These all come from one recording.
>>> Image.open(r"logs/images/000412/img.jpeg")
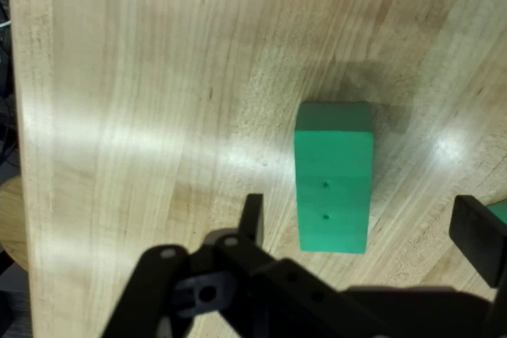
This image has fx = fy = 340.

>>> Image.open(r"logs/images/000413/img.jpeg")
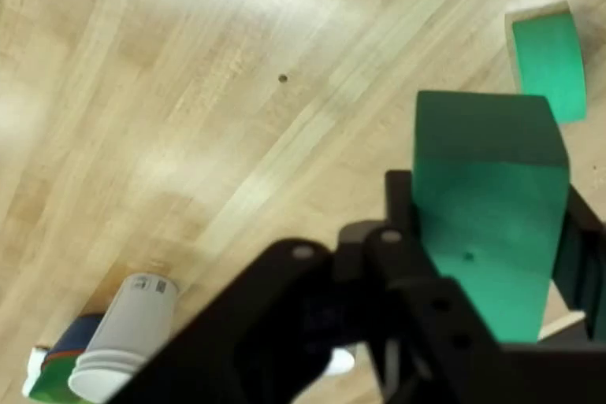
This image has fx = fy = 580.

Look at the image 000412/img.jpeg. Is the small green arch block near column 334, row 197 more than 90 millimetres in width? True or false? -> False
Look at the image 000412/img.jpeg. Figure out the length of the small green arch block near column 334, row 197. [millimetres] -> Around 82 millimetres
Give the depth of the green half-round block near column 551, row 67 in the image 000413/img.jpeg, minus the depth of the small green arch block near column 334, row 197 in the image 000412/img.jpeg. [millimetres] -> 174 millimetres
